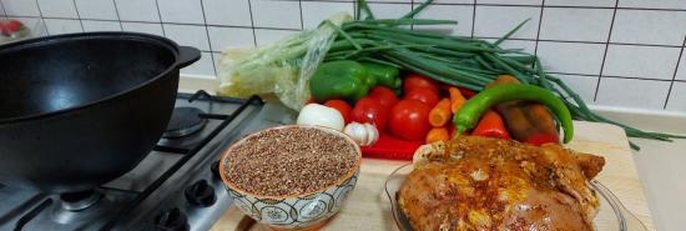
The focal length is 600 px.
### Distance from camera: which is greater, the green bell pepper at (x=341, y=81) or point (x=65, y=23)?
Between point (x=65, y=23) and the green bell pepper at (x=341, y=81), the one that lies farther from the camera is point (x=65, y=23).

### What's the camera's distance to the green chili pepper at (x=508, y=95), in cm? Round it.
From where the picture was taken, the green chili pepper at (x=508, y=95) is about 88 centimeters away.

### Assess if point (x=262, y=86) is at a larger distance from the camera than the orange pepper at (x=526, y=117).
Yes.

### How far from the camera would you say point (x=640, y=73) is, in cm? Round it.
From the viewpoint of this photo, point (x=640, y=73) is 97 centimeters away.

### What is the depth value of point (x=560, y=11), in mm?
In this image, the depth of point (x=560, y=11) is roughly 952 millimeters.

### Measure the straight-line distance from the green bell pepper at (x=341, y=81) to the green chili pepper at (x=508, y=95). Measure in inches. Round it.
The segment joining the green bell pepper at (x=341, y=81) and the green chili pepper at (x=508, y=95) has a length of 10 inches.

